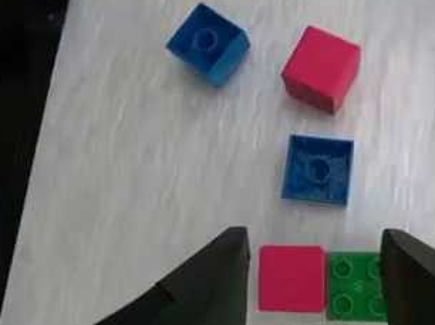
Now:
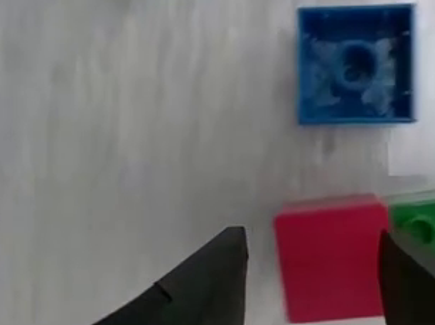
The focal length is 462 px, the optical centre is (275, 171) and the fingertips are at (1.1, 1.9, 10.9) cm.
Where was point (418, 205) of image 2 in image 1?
[344, 252]
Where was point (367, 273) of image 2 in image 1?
[312, 289]
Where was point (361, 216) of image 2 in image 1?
[310, 256]
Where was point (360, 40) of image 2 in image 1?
[323, 156]
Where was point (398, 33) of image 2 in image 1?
[344, 156]
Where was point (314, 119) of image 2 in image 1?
[291, 197]
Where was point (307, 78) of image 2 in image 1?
[291, 173]
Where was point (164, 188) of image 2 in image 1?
[197, 228]
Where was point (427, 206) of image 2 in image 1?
[349, 254]
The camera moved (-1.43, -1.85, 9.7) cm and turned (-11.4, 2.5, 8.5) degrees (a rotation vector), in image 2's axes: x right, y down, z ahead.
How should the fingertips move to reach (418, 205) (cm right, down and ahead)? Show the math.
Same point in image 1: (344, 252)
Lens distortion: small
Without the rotation = (344, 252) rotated by (11.4, -2.5, -8.5) degrees = (327, 150)
Disparity in x = 327 - 418 = -91 px
Pixels from centre = 327 - 275 = 52 px
Depth = (focal length · move right - pixels from centre · move ahead) / disparity = (462 · (-1.43) - 52 · 9.7) / (-91) = (-660.66 - 504.4) / (-91) = -1165.06 / (-91) = 12.8 cm
Right of the camera = (x - centre x) · depth / focal length = (418 - 275) · 12.8 / 462 = 4.0 cm
Down from the camera = (y - centre y) · depth / focal length = (205 - 171) · 12.8 / 462 = 0.9 cm
From the fingertips = (right, down, depth) - fingertips = (4.0, 0.9, 12.8) - (1.1, 1.9, 10.9) = (2.9, -1.0, 1.9) cm
Is that point where the fingertips would close? no
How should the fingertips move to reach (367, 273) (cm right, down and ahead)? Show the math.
Same point in image 1: (312, 289)
Lens distortion: small
Without the rotation = (312, 289) rotated by (11.4, -2.5, -8.5) degrees = (301, 190)
Disparity in y = 190 - 273 = -83 px
Pixels from centre = 190 - 171 = 19 px
Depth = (focal length · move down - pixels from centre · move ahead) / disparity = (462 · (-1.85) - 19 · 9.7) / (-83) = (-854.7 - 184.3) / (-83) = -1039 / (-83) = 12.5 cm
Right of the camera = (x - centre x) · depth / focal length = (367 - 275) · 12.5 / 462 = 2.5 cm
Down from the camera = (y - centre y) · depth / focal length = (273 - 171) · 12.5 / 462 = 2.8 cm
From the fingertips = (right, down, depth) - fingertips = (2.5, 2.8, 12.5) - (1.1, 1.9, 10.9) = (1.4, 0.9, 1.6) cm
Is that point where the fingertips would close? maybe
